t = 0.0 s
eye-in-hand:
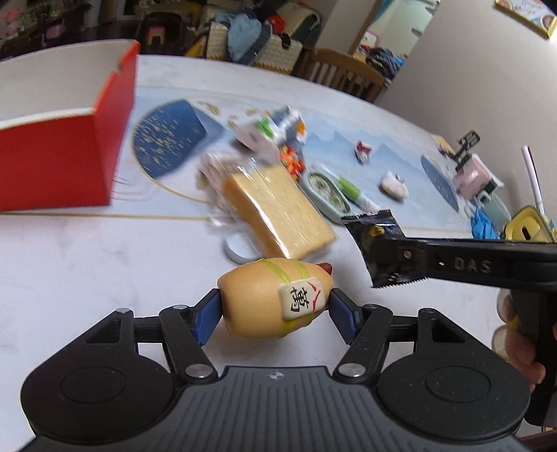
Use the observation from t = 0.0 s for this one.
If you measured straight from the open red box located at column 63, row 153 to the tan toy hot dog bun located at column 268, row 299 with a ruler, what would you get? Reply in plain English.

The real-world distance between the open red box located at column 63, row 153 and the tan toy hot dog bun located at column 268, row 299 is approximately 199 millimeters.

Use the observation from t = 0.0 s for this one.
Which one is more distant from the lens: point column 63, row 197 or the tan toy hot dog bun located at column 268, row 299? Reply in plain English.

Depth comparison of point column 63, row 197 and the tan toy hot dog bun located at column 268, row 299: the farther is point column 63, row 197.

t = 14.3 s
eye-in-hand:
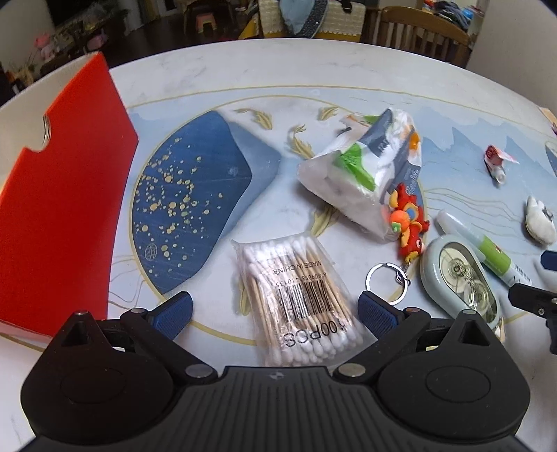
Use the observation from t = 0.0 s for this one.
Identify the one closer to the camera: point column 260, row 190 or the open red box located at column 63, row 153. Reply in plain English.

Weighing point column 260, row 190 against the open red box located at column 63, row 153 for camera distance, the nearer is the open red box located at column 63, row 153.

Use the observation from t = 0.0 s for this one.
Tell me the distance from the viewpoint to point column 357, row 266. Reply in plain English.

From the lens, point column 357, row 266 is about 289 millimeters away.

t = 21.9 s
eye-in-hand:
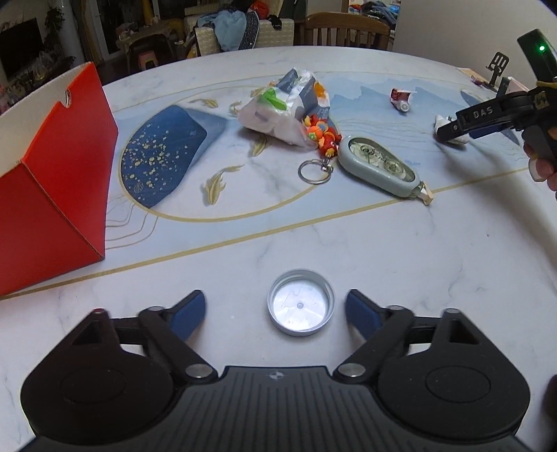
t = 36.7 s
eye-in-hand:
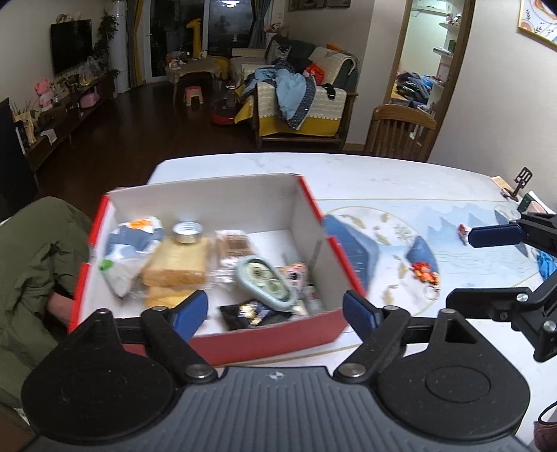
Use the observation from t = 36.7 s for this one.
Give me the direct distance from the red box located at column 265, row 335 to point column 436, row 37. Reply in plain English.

Measured in 3D, the distance from the red box located at column 265, row 335 to point column 436, row 37 is 3931 millimeters.

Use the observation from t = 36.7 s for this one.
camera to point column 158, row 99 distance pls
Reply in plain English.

Seen from the camera, point column 158, row 99 lies at a depth of 3042 millimeters.

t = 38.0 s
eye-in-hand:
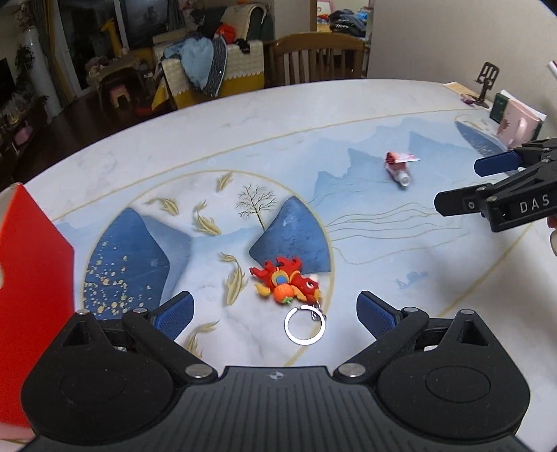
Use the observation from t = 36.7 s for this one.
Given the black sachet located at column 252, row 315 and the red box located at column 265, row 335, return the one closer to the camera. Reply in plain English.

Between the black sachet located at column 252, row 315 and the red box located at column 265, row 335, the lens is nearest to the red box.

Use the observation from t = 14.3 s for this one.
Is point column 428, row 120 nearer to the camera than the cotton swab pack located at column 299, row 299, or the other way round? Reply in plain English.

The nearer to the camera, of the cotton swab pack located at column 299, row 299 and point column 428, row 120, is the cotton swab pack located at column 299, row 299.

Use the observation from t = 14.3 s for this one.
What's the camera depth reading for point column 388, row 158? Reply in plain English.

Relative to the camera, point column 388, row 158 sits at a depth of 158 millimeters.

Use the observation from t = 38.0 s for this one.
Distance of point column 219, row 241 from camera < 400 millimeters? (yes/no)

yes

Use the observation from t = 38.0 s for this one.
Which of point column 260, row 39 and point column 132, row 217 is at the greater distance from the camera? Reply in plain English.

Ranking point column 260, row 39 and point column 132, row 217 by depth, the farther comes out as point column 260, row 39.

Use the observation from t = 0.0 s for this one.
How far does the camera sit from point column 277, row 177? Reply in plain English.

In camera coordinates, point column 277, row 177 has a depth of 274 millimeters.

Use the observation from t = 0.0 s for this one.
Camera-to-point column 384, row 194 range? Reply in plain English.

The camera is separated from point column 384, row 194 by 403 millimeters.

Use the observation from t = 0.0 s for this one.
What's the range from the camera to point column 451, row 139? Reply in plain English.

Along the camera's viewing axis, point column 451, row 139 is 824 millimeters out.

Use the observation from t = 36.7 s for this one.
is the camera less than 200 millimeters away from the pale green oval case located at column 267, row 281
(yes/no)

no

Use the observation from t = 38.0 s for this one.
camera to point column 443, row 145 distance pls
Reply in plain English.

Point column 443, row 145 lies at roughly 342 millimeters from the camera.

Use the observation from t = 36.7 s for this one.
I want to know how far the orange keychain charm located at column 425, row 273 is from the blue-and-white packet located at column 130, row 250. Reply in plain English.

The real-world distance between the orange keychain charm located at column 425, row 273 and the blue-and-white packet located at column 130, row 250 is approximately 444 millimeters.

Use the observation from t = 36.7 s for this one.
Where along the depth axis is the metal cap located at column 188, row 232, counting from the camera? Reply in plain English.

The distance between the camera and the metal cap located at column 188, row 232 comes out to 354 millimeters.

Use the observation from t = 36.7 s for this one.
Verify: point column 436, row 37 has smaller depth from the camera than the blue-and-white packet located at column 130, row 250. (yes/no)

no

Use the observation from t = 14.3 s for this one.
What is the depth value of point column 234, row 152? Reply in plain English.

Point column 234, row 152 has a depth from the camera of 221 millimeters.

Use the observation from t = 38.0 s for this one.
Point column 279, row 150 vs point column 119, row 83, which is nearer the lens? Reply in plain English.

Out of point column 279, row 150 and point column 119, row 83, closest to the camera is point column 279, row 150.

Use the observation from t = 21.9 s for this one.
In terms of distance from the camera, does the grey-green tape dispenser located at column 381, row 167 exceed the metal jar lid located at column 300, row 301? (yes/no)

yes

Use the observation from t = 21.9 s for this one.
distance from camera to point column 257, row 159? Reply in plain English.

The estimated depth of point column 257, row 159 from the camera is 242 millimeters.

